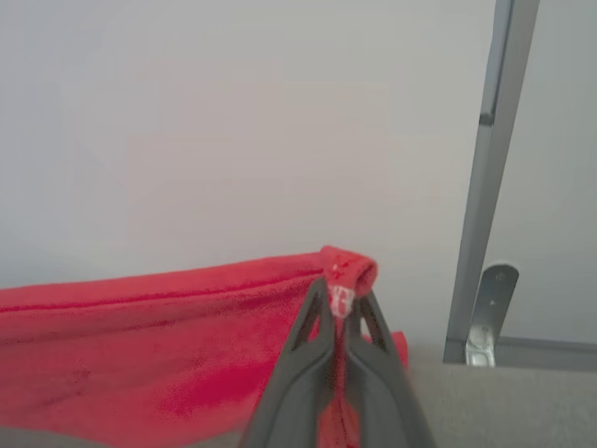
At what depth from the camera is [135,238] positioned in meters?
0.480

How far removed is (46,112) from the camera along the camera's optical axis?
0.402m

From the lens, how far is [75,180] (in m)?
0.444

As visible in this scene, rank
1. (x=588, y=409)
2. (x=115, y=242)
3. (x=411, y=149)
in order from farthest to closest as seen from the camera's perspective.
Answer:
(x=115, y=242) → (x=411, y=149) → (x=588, y=409)

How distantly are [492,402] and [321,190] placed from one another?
0.243 m

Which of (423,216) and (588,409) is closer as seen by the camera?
(588,409)

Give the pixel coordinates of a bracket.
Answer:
[490,311]

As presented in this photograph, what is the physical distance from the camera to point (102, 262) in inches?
19.96

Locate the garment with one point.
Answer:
(56,335)

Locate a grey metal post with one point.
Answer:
(496, 130)

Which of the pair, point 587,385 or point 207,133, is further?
point 207,133

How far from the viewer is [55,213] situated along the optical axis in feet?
1.548

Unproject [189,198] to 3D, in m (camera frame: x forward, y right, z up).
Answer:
(0.441, -0.116, 0.028)

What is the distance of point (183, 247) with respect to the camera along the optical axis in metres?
0.482

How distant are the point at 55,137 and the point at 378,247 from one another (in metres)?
0.352

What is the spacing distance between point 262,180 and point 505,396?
0.949 ft

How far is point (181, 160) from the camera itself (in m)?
0.416

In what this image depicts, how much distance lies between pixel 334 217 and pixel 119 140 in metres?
0.229

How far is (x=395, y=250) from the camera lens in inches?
17.89

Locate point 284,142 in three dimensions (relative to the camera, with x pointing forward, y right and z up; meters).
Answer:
(0.392, -0.013, 0.079)
